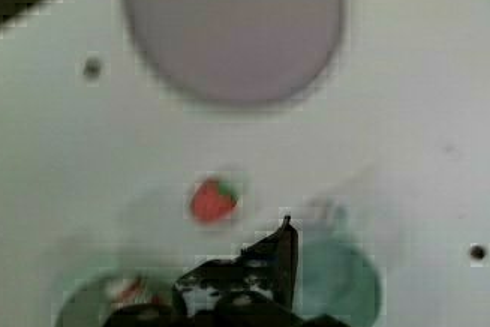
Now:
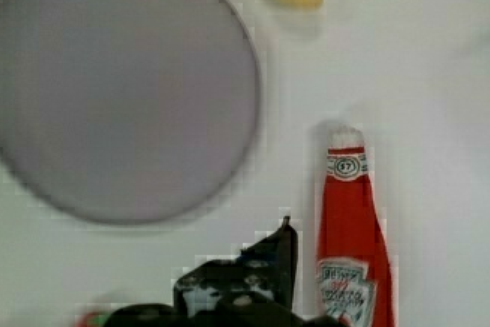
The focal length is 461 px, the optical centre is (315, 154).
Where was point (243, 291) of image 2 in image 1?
on the gripper
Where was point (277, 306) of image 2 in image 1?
on the gripper
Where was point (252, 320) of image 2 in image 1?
on the gripper
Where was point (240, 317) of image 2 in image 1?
on the gripper
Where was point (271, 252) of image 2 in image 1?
on the gripper
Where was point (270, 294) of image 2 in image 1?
on the gripper
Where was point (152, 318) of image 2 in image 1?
on the gripper
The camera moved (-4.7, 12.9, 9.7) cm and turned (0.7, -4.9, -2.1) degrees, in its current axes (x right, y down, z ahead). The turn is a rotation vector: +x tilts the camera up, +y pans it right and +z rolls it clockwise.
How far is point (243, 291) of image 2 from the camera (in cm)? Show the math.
Match in image 1: it moves with the camera, so can't triangulate
Estimated depth ~ 10.6 cm
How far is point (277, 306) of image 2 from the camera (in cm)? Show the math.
Match in image 1: it moves with the camera, so can't triangulate
Estimated depth ~ 9.9 cm
